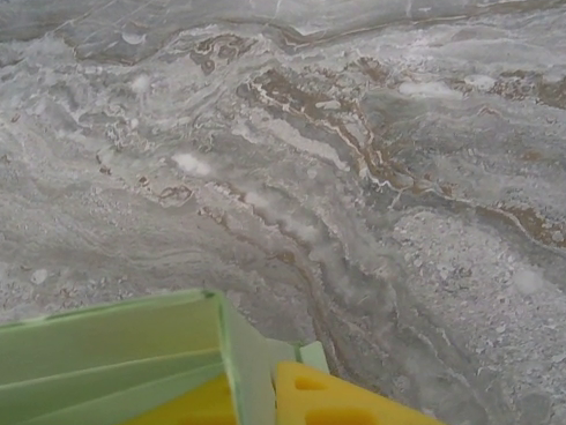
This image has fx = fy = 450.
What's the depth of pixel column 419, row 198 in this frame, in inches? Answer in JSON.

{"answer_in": 9.5}

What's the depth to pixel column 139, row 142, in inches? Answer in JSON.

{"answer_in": 12.4}

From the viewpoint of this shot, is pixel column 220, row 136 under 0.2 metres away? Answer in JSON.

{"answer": false}

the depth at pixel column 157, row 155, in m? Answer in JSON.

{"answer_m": 0.304}

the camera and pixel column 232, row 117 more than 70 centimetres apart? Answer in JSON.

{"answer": false}

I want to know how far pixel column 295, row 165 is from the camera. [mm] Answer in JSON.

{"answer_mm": 273}

